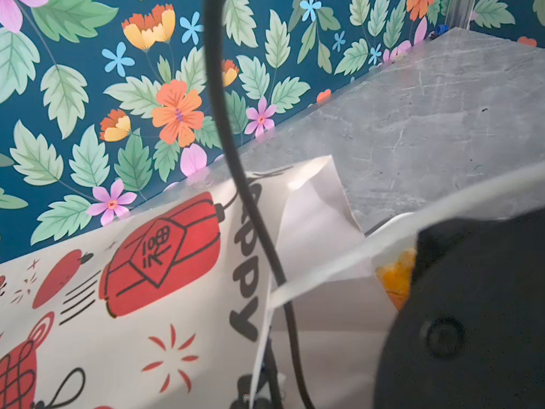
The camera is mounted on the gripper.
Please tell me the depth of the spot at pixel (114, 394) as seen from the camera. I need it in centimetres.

11.8cm.

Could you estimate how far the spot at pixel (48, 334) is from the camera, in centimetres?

15.8cm.

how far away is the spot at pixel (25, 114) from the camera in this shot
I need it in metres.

0.356m.

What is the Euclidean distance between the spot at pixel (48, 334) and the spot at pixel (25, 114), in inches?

11.2in.

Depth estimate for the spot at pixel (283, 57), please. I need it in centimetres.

53.0cm.

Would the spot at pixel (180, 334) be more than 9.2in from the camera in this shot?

No.

